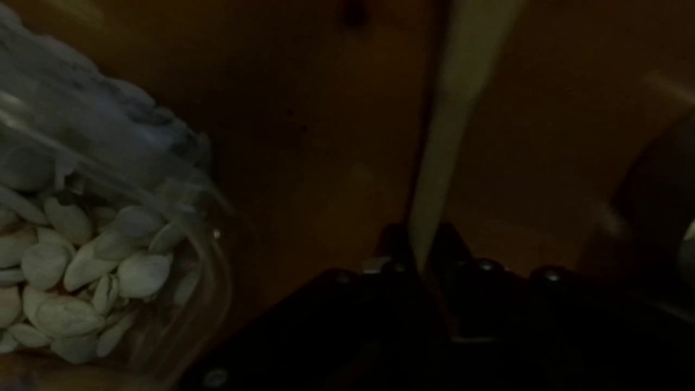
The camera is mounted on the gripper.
camera-to-spot at <144, 98> distance ... 4.9 inches
the wooden spoon located at <453, 109> depth from viewpoint ... 5.5 inches
true distance the wooden spoon located at <453, 109> to the spot at <367, 86> ... 1.2 inches
depth at the spot at <217, 369> ... 3.3 inches
the spot at <367, 86> depth from viewpoint ... 5.3 inches
the spot at <626, 70> depth estimate ... 5.3 inches
